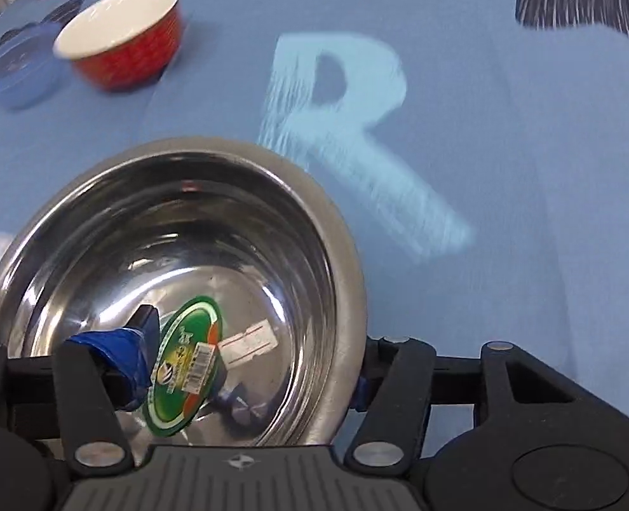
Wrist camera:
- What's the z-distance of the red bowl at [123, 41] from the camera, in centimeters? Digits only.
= 28.7
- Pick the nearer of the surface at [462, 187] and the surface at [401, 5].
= surface at [462, 187]
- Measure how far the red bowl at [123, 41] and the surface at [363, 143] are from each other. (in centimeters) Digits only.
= 18.2
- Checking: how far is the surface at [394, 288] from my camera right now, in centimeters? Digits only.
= 21.7
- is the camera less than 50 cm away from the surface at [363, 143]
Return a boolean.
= true
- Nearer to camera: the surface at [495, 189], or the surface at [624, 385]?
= surface at [624, 385]
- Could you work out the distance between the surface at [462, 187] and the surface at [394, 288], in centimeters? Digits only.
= 6.9
